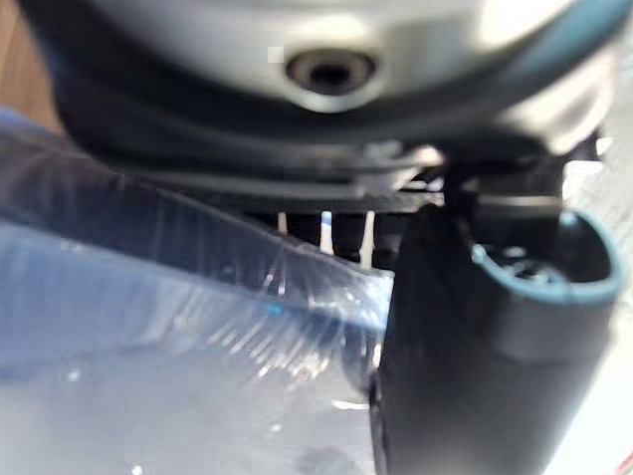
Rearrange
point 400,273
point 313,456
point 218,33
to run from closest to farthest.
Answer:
point 218,33, point 400,273, point 313,456

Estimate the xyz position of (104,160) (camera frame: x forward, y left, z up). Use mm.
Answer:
(61, 41, 15)

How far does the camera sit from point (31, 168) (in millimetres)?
72

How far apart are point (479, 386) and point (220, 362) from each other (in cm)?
6.5

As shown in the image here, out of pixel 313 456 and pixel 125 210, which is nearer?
pixel 125 210

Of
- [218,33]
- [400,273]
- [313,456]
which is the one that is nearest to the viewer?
[218,33]

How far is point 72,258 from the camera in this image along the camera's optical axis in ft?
0.220

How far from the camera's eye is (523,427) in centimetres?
4.9

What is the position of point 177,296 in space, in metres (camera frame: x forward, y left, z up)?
(0.076, 0.035, -0.015)

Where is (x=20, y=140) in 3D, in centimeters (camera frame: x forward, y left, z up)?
(7.7, 7.4, 2.4)

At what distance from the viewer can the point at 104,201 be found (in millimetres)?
75

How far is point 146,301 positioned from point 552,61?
0.090 meters

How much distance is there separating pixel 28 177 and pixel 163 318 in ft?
0.143

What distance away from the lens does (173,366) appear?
3.16 inches

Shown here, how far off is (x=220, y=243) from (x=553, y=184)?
0.248ft

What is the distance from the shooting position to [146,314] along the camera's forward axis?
2.95 inches

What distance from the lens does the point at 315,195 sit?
63mm

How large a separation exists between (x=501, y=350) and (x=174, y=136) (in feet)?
0.211

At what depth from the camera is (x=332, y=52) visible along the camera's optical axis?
42 millimetres

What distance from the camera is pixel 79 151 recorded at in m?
0.082

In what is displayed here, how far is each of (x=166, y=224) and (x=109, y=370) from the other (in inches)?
1.61

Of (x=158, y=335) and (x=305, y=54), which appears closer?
(x=305, y=54)
